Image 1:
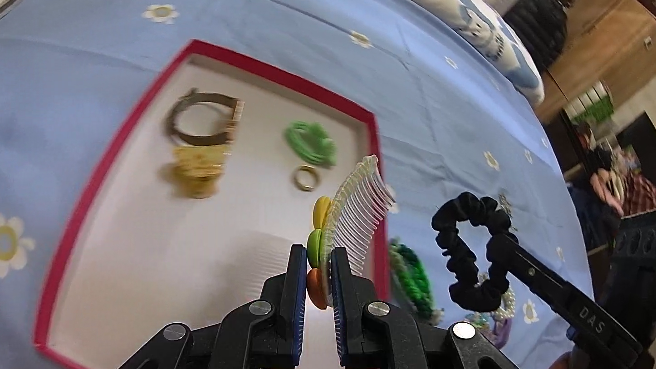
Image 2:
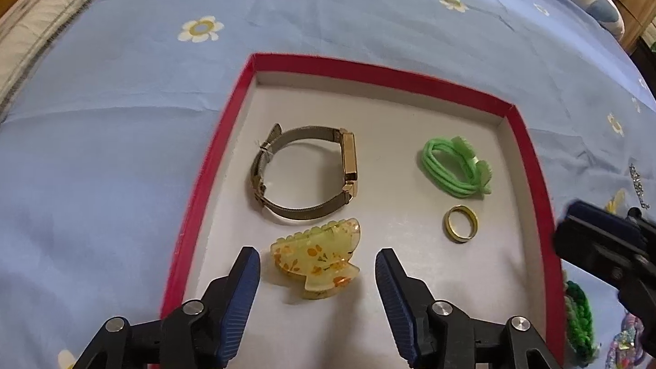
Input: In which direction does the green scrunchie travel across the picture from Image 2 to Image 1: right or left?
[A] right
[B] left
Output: B
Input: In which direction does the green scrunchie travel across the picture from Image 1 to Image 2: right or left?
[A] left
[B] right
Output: B
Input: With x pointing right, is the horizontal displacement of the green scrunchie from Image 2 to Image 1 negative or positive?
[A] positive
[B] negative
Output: B
